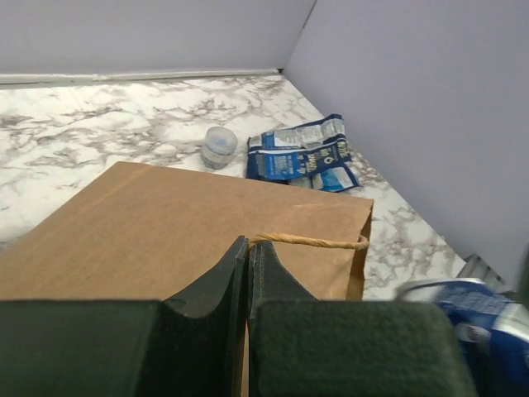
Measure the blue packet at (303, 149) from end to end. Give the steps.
Real size ≈ 19.6 cm
Opposite edges: (247, 165), (346, 138)
Size in the image = √((346 − 247)² + (165 − 138)²) = 103 px
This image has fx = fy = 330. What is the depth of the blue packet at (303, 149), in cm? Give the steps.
Depth = focal length × real size / size in the image = 330 × 19.6 / 103 = 62.8 cm
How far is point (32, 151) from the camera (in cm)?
46.7
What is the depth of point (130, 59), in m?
0.66
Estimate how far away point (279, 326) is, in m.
0.03
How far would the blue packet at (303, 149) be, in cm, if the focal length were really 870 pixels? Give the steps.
Depth = focal length × real size / size in the image = 870 × 19.6 / 103 = 165.6 cm
